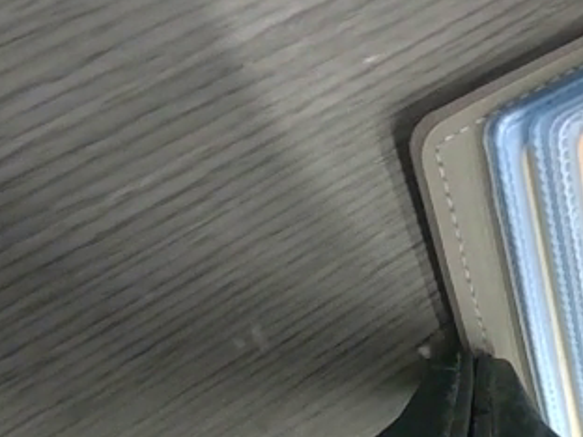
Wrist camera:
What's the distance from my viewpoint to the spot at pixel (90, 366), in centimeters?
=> The camera is 12.0 cm from the spot at pixel (90, 366).
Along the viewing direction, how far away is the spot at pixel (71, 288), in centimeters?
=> Depth: 11.5 cm.
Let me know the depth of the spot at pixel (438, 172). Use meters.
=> Close to 0.126 m.
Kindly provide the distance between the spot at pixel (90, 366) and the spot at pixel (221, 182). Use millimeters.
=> That's roughly 32 mm.
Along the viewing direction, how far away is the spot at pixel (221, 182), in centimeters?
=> The depth is 11.7 cm.
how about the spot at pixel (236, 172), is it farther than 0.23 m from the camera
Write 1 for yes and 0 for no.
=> 0
